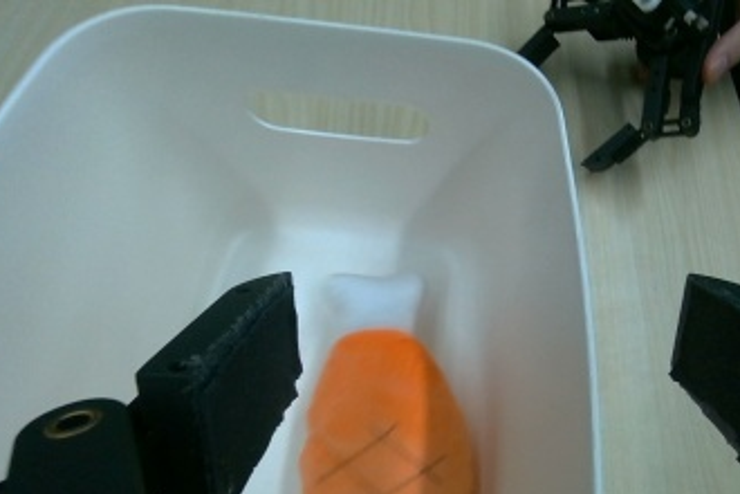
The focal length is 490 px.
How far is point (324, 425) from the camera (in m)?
0.216
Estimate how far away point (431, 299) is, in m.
0.293
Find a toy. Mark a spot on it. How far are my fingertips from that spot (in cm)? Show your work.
Where the fingertips would meet: at (485, 302), depth ~ 11.4 cm
Toy: at (389, 443), depth ~ 20.8 cm
Ahead = object depth - fingertip depth = 20.8 - 11.4 = 9.4 cm
Right of the fingertips ~ -3.3 cm
Down from the fingertips ~ 6.7 cm
Distance = sqrt(ahead**2 + right**2 + down**2) = sqrt(9.4**2 + (-3.3)**2 + 6.7**2) = 12.0 cm
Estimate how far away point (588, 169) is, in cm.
34.6
